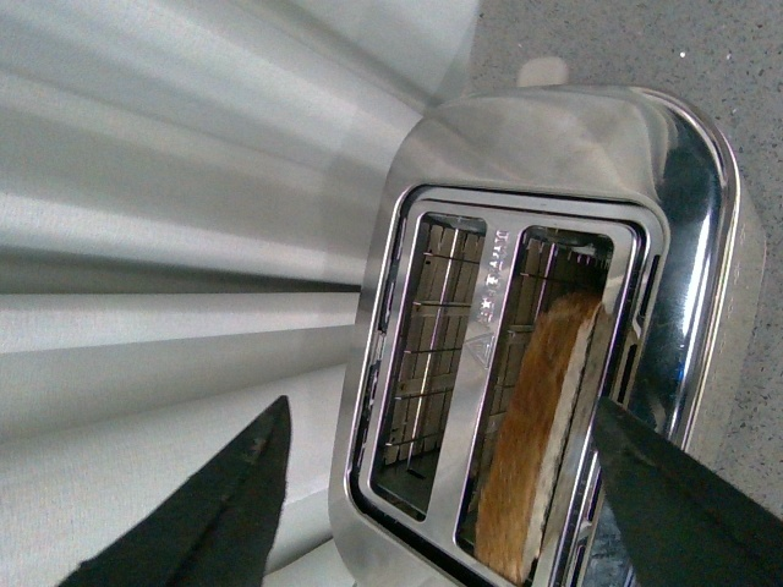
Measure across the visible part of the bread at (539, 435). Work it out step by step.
Physical size ≈ 2.6 cm
Edge pixels: (502, 426), (564, 441)
Size in the image = √((564 − 502)² + (441 − 426)²) = 64 px
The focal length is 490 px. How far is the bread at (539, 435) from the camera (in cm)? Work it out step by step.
Depth = focal length × physical size / size in the image = 490 × 2.6 / 64 = 19.9 cm
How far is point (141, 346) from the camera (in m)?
0.286
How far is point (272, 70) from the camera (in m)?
0.295
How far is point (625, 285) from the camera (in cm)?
16.6
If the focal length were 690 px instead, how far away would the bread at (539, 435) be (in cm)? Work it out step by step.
Depth = focal length × physical size / size in the image = 690 × 2.6 / 64 = 28.0 cm
